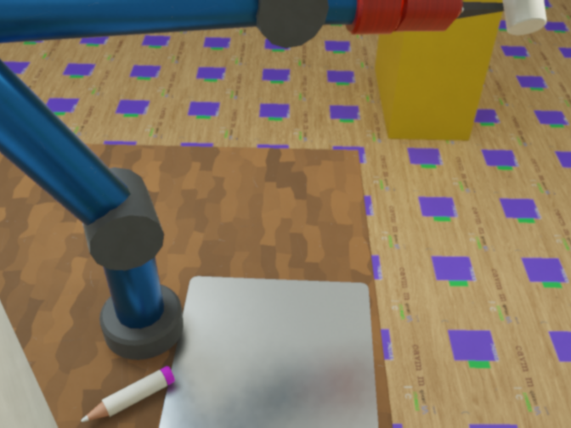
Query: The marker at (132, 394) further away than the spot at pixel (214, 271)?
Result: no
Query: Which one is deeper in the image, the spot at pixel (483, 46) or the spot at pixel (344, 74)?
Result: the spot at pixel (344, 74)
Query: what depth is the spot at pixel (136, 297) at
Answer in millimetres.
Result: 657 mm
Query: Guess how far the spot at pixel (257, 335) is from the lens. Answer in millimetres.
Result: 728 mm
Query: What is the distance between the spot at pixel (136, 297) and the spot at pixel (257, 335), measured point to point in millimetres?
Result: 153 mm
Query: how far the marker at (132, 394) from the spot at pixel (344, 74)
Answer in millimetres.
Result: 2333 mm
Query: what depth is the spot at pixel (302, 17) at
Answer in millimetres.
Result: 571 mm
